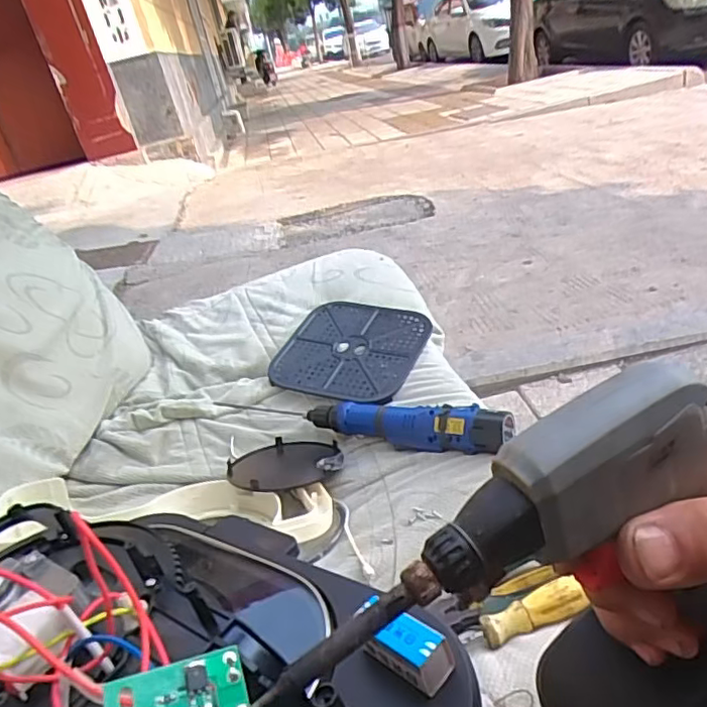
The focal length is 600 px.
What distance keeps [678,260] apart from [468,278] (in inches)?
25.60

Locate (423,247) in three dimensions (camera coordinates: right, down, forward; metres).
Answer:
(0.271, -0.412, 2.315)

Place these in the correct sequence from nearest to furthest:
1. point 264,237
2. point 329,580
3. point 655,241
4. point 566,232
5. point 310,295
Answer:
1. point 329,580
2. point 310,295
3. point 655,241
4. point 566,232
5. point 264,237

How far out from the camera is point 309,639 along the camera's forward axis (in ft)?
1.088

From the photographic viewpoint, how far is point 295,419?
0.824 m

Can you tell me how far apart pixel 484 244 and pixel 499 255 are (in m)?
0.127

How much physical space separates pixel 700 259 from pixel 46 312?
5.979 feet

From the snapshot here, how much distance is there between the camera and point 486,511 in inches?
7.60

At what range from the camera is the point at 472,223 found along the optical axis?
2488 mm

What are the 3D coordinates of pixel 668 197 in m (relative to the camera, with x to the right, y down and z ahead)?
(1.306, -0.649, 2.470)

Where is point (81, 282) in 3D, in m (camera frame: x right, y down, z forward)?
(-0.442, -0.115, 0.966)

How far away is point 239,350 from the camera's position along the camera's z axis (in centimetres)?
96.1

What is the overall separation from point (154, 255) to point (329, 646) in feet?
8.309

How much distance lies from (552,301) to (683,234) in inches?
25.47

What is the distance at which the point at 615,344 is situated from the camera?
145.3cm

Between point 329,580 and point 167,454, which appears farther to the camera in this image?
point 167,454

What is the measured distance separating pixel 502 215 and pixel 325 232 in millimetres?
765

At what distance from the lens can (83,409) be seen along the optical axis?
2.743 ft

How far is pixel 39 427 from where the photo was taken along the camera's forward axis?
76.3 centimetres

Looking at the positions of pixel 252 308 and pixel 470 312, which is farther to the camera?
pixel 470 312

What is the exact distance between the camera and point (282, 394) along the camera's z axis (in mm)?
865

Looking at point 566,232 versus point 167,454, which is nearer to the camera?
point 167,454

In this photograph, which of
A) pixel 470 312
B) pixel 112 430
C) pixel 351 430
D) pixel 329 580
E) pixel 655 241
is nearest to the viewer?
pixel 329 580
